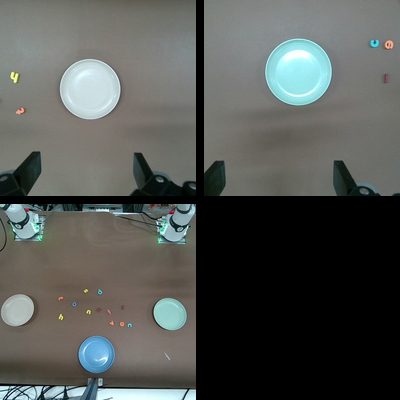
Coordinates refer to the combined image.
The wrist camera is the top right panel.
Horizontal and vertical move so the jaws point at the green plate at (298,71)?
Right by 1.2 inches and up by 3.8 inches
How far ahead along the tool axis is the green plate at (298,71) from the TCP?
16.2 inches
